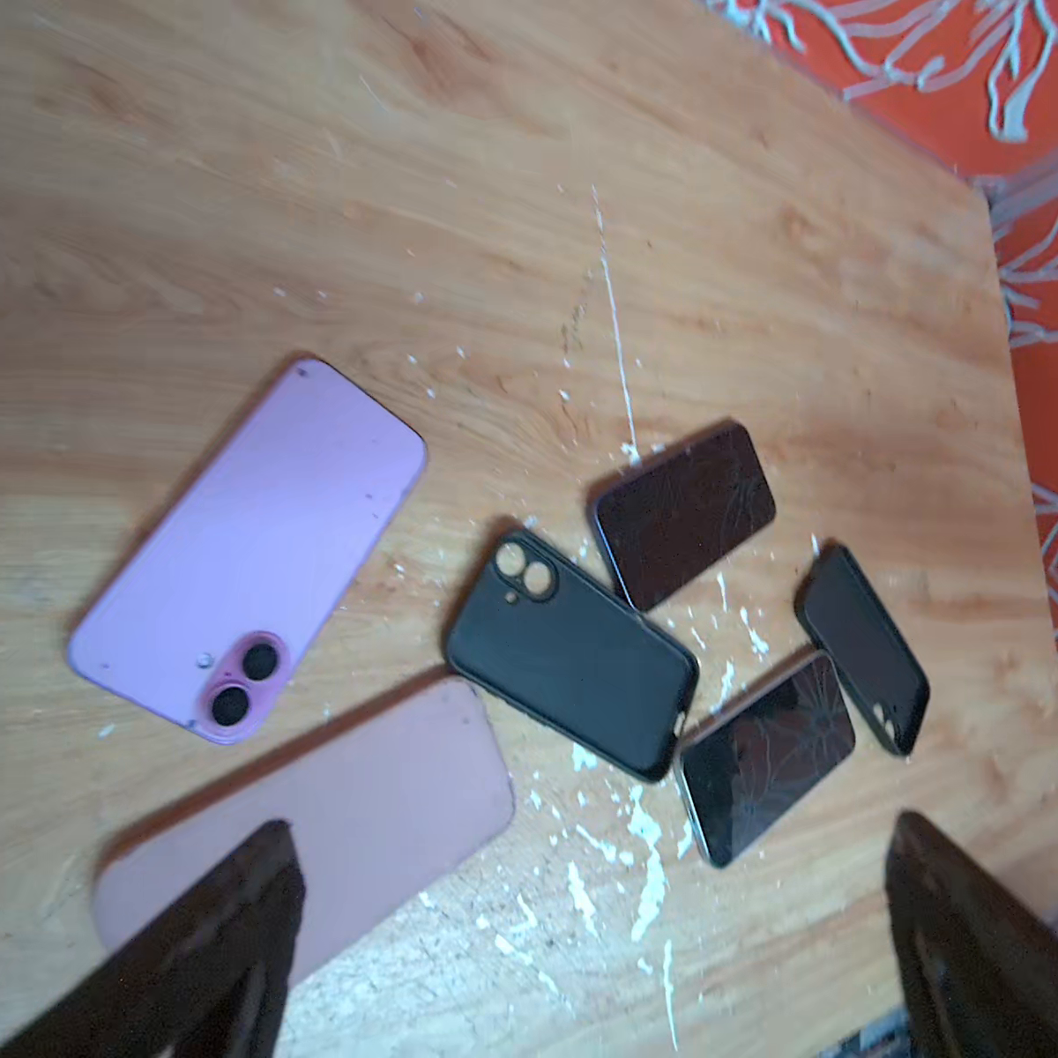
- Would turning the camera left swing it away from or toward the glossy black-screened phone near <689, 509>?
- Away from.
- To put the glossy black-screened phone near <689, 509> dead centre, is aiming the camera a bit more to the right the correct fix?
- Yes.
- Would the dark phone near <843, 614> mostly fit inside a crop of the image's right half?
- Yes.
